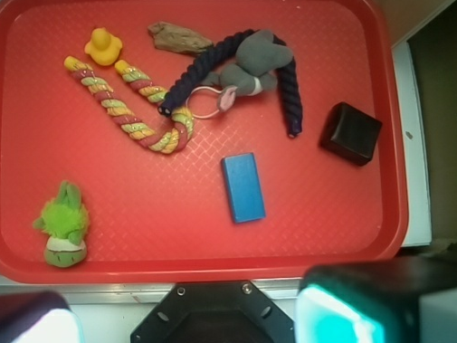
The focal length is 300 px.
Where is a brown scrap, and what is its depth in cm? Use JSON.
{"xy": [178, 37], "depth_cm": 28.5}
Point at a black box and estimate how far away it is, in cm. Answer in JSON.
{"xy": [349, 134], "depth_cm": 27.8}
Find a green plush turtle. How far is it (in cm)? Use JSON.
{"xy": [64, 225], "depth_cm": 26.5}
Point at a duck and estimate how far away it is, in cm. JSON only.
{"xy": [102, 46], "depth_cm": 27.7}
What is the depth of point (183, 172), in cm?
28.9
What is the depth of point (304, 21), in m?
0.301
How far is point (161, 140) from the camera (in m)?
0.278
